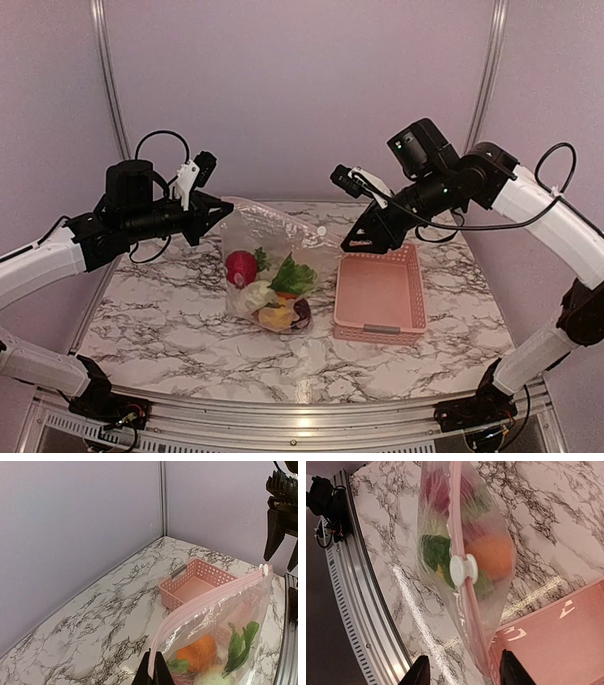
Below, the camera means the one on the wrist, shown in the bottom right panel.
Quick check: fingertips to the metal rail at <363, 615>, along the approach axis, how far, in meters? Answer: Around 0.258 meters to go.
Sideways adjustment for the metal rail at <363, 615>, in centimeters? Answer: Just about 22.8 centimeters left.
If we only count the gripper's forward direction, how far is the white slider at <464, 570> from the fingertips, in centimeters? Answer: Looks like 1.8 centimeters.
